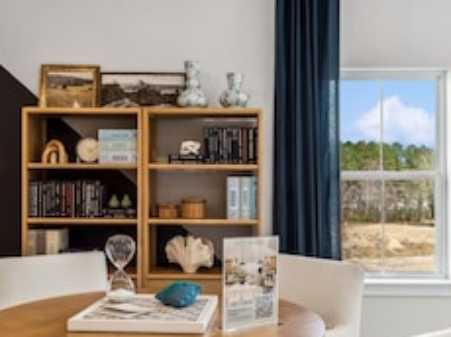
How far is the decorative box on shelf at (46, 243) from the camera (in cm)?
330.5
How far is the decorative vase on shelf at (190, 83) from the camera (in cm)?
334.1
